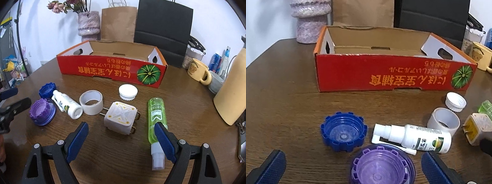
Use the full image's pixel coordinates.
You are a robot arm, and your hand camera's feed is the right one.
Which is the more distant of the blue lid at pixel [344, 132] and the vase at pixel [310, 7]? -> vase
Estimate the blue lid at pixel [344, 132]'s real width, not how big it looks in the image. Measure in inches. -> 2.1
From the camera's point of view, which is nearer: the white spray bottle at pixel [412, 138] or the purple lid at pixel [382, 177]? -> purple lid
